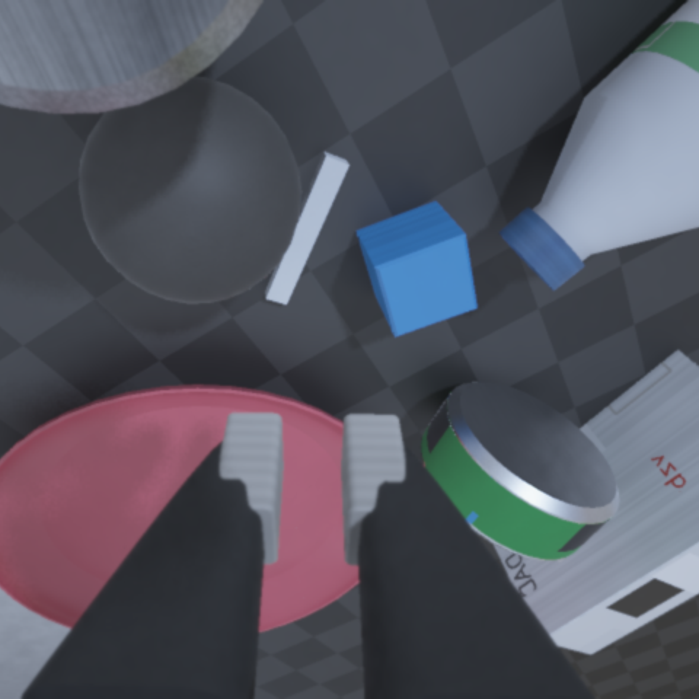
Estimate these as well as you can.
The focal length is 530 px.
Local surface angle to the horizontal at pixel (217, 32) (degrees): 45 deg
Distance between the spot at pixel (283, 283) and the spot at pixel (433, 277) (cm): 6.1 centimeters
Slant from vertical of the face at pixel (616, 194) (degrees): 47 deg
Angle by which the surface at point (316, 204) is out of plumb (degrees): 89 deg
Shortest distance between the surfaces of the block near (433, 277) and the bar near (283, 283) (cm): 1.5 centimeters
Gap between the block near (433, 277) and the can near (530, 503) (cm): 5.2 centimeters
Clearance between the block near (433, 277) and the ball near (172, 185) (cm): 3.4 centimeters
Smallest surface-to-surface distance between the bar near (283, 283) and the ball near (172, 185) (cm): 1.7 centimeters
